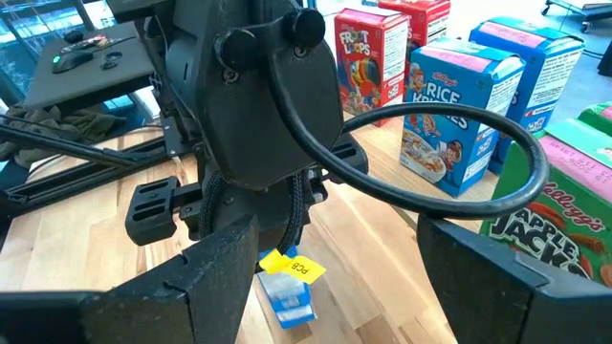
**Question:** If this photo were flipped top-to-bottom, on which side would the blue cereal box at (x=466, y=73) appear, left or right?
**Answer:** right

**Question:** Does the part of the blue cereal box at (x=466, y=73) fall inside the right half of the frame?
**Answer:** yes

